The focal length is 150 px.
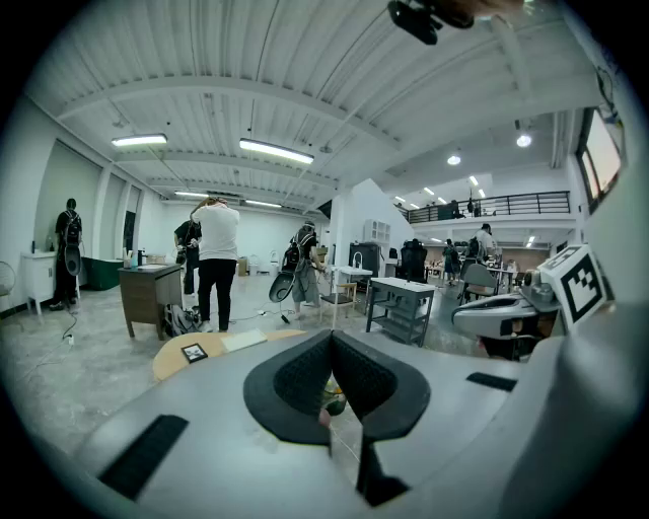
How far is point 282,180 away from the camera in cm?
379.4

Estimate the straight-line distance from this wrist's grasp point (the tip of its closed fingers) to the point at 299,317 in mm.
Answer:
2419

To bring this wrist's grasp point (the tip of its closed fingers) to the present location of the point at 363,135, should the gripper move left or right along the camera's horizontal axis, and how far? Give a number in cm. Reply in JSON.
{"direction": "right", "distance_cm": 46.2}

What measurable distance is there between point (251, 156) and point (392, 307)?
3708 millimetres

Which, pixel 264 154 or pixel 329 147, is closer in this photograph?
pixel 329 147

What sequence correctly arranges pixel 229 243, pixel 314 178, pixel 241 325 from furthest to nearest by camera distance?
pixel 314 178, pixel 241 325, pixel 229 243

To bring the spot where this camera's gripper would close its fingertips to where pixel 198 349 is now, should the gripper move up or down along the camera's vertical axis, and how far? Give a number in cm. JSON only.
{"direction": "down", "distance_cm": 47.3}

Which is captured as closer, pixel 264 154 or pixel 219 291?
pixel 219 291

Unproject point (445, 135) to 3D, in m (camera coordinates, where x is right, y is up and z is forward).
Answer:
(1.505, 1.569, 1.352)

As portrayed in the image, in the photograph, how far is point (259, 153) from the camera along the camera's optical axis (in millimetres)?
2520

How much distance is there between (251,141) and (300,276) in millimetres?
2105

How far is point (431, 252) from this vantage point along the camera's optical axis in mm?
6004

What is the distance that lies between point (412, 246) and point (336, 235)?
1.78 meters

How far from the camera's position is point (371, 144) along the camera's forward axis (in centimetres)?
210.7

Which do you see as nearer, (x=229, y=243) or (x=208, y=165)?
(x=229, y=243)

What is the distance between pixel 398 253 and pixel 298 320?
4434 millimetres

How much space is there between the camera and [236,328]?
1.69 meters

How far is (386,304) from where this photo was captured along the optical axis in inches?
76.69

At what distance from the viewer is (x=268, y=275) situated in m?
5.56

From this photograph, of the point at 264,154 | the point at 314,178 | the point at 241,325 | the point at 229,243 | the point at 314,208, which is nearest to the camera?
the point at 229,243

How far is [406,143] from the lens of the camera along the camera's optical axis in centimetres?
183.0

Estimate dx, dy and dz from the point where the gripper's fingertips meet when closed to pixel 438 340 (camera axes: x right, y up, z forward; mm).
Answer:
(1328, -956, 1375)

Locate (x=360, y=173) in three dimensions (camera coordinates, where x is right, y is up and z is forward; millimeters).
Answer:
(651, 1696, 2849)

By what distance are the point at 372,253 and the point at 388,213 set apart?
8.951 feet

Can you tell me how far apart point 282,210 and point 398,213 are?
431.0cm

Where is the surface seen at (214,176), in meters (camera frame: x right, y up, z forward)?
(-3.119, 2.205, 3.335)

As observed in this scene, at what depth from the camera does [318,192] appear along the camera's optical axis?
432.7 cm
